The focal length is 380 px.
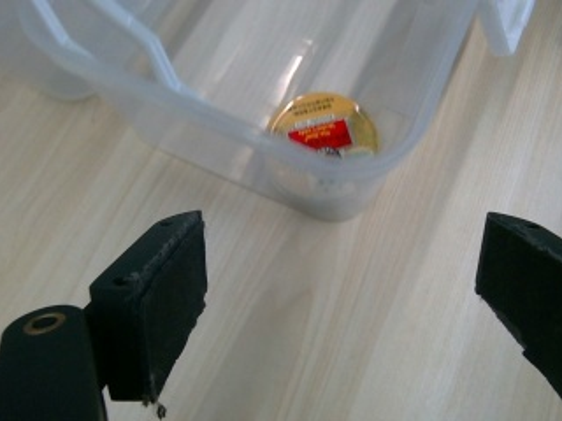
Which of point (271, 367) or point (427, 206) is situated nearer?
point (271, 367)

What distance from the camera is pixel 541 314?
0.074 meters

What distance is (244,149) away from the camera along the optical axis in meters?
0.261

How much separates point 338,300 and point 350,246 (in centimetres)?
3.5

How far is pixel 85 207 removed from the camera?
0.851 ft

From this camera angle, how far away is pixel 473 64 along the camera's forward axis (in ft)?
0.885

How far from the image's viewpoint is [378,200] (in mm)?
245

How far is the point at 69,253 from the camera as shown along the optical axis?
0.251 m

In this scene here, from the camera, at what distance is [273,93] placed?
10.71 inches

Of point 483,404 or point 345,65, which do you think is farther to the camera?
point 345,65

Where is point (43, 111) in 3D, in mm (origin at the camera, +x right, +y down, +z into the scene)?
(-168, -71, 282)

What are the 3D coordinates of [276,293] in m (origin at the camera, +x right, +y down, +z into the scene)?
(-0.002, 0.051, 0.233)

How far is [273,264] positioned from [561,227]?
18.6cm

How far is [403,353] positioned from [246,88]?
0.204 metres

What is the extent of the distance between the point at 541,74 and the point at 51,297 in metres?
0.365

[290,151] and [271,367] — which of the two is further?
[271,367]

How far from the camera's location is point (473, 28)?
0.279 metres

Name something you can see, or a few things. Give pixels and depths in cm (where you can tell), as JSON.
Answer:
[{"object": "small round tin", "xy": [324, 128], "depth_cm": 23.3}, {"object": "clear box", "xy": [429, 106]}]
